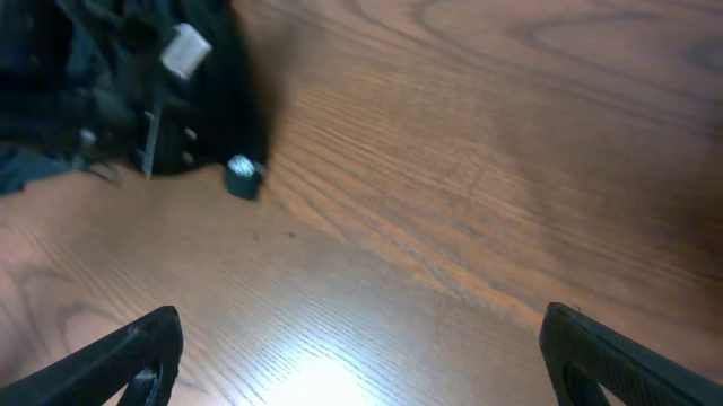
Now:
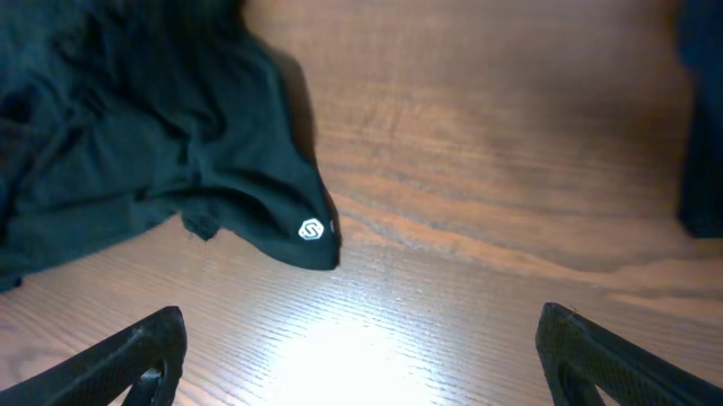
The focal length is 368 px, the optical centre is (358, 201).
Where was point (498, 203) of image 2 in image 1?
[562, 280]
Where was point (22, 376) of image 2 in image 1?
[67, 326]
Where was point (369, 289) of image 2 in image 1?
[418, 330]
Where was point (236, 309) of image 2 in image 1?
[284, 317]
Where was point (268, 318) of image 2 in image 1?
[313, 333]
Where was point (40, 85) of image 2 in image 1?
hidden
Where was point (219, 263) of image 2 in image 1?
[278, 269]
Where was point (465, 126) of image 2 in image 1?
[543, 200]
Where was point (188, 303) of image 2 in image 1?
[238, 300]
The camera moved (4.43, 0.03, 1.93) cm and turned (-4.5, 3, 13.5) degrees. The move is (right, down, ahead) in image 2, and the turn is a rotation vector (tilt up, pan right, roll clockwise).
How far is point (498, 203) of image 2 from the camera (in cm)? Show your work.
Same point in image 1: (562, 280)
Lens distortion: small
With the camera's turn undone = (562, 280) rotated by (4.5, -3, -13.5) degrees = (545, 203)
Parallax in x = 545 - 498 = 47 px
Pixels from centre = 545 - 358 = 187 px
Depth = (focal length · move right - pixels from centre · move ahead) / parallax = (368 · 4.43 - 187 · 1.93) / 47 = (1630.24 - 360.91) / 47 = 1269.33 / 47 = 27.0 cm
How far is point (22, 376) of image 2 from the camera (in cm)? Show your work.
Same point in image 1: (67, 326)
Lens distortion: small
With the camera's turn undone = (67, 326) rotated by (4.5, -3, -13.5) degrees = (79, 366)
Parallax in x = 79 - 22 = 57 px
Pixels from centre = 79 - 358 = -279 px
Depth = (focal length · move right - pixels from centre · move ahead) / parallax = (368 · 4.43 - (-279) · 1.93) / 57 = (1630.24 - (-538.47)) / 57 = 2168.71 / 57 = 38.0 cm
